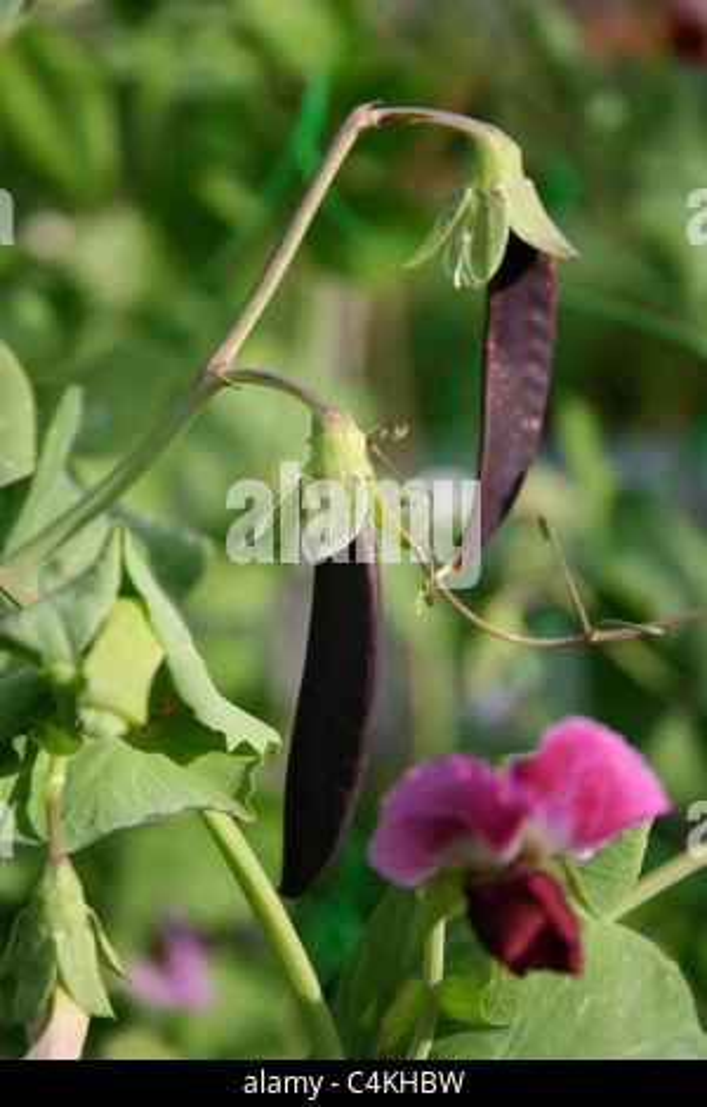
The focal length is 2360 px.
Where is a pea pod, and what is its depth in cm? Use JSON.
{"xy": [333, 714], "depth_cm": 30.9}
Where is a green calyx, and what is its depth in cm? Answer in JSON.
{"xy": [491, 215], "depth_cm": 33.4}
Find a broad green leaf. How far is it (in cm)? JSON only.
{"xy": [194, 665], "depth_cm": 30.5}
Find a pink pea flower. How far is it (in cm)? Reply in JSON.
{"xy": [517, 832], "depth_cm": 29.2}
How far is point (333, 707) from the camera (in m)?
0.31
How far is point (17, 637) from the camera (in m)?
0.29
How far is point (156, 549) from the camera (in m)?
0.39
